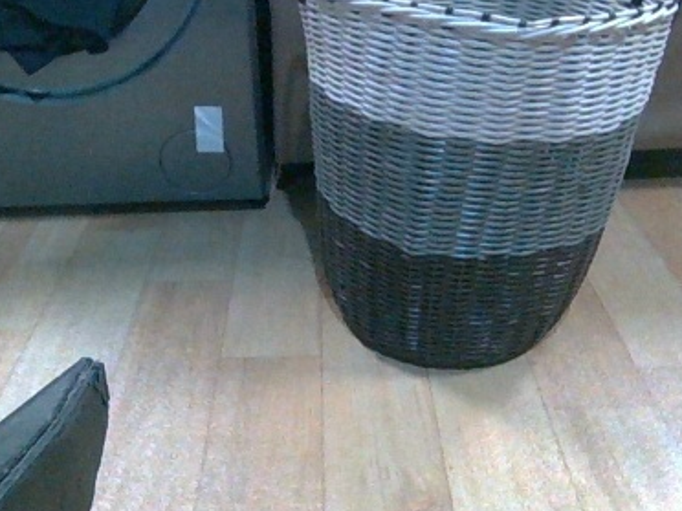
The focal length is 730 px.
### In terms of distance from the camera, by what margin does the spot at pixel x=257, y=132 exceed the spot at pixel x=61, y=493? Reply in plain English.
Depth difference is 993 millimetres.

### Quick one: depth of the spot at pixel x=44, y=466? Reply in plain English.
The spot at pixel x=44, y=466 sits about 83 millimetres away.

### Range to the spot at pixel x=374, y=209? Reply in plain English.
781 millimetres from the camera.

### Estimate the true distance between the spot at pixel x=61, y=392 and the spot at pixel x=231, y=310. Reply in plain English.
851 millimetres

### Which is the more faraway one, the spot at pixel x=231, y=310 or the spot at pixel x=61, y=392? Reply in plain English.
The farther one is the spot at pixel x=231, y=310.

### From where this photo was taken, how far away is the spot at pixel x=55, y=445? Reply in plain English.
The camera is 85 millimetres from the spot at pixel x=55, y=445.

### Report the point-to-point distance between the spot at pixel x=44, y=466 and the spot at pixel x=55, y=445. Reply in plain English.
It comes to 3 millimetres.

### What's the length of the vector from the spot at pixel x=257, y=132 to the spot at pixel x=61, y=493? Reply in plain English.
That's roughly 1020 millimetres.

